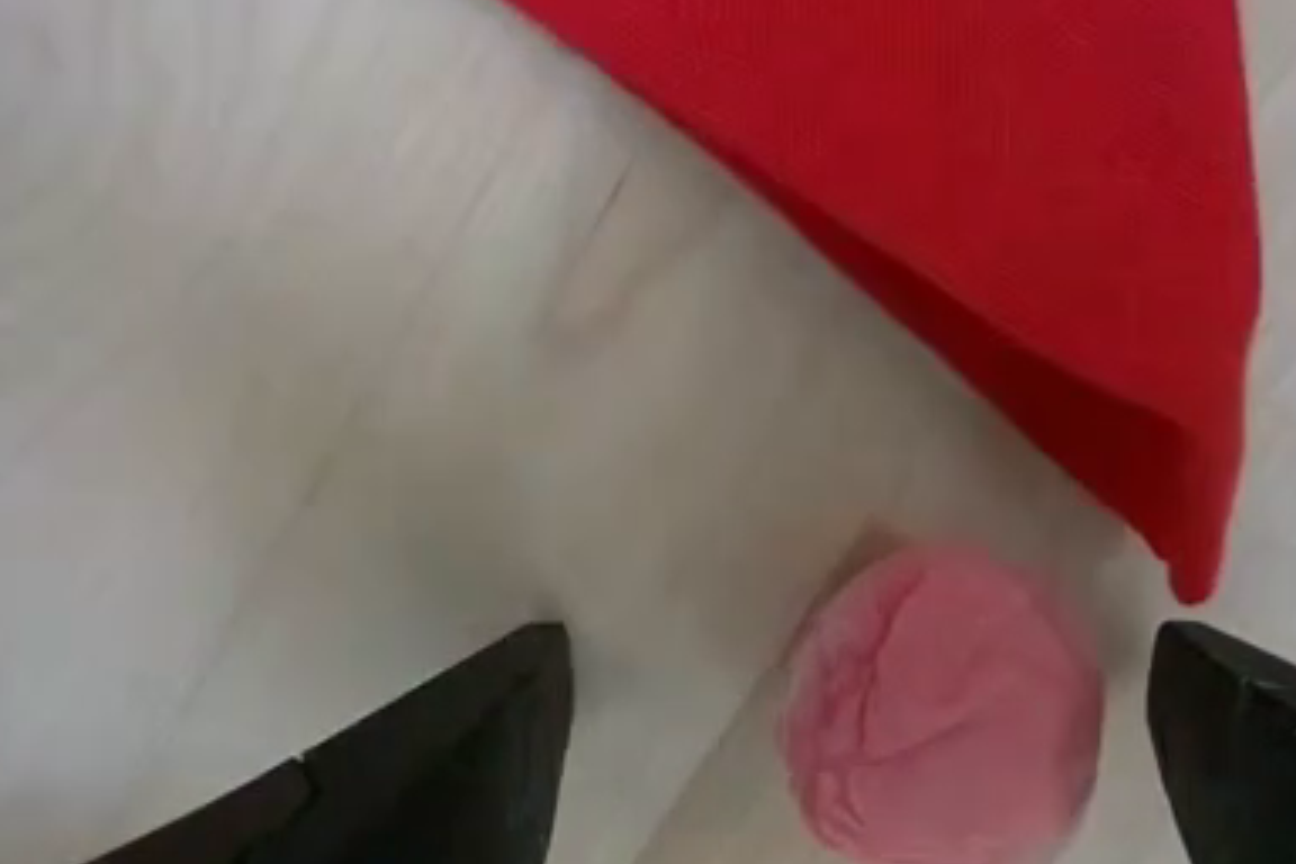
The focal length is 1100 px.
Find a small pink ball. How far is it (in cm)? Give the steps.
Location: (939, 710)
Opposite edges: (790, 698), (1099, 726)
Size in pixels = sqrt((1099 - 790)^2 + (726 - 698)^2) = 310 px
Actual size ≈ 2.7 cm
Distance from the camera = focal length * actual size / size in pixels = 1100 * 2.7 / 310 = 9.6 cm
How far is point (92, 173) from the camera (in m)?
0.092
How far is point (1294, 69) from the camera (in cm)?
9.5
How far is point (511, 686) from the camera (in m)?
0.092
